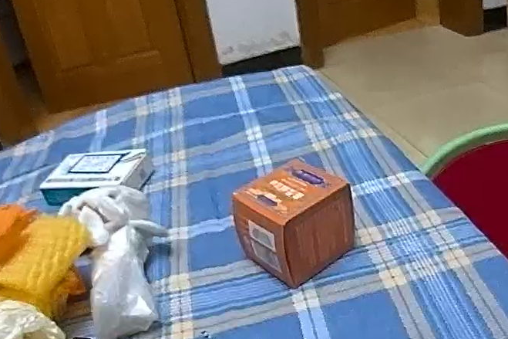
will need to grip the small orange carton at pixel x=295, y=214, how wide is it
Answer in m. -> Around 0.067 m, I'd say.
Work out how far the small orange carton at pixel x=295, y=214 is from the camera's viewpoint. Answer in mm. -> The small orange carton at pixel x=295, y=214 sits about 232 mm away.
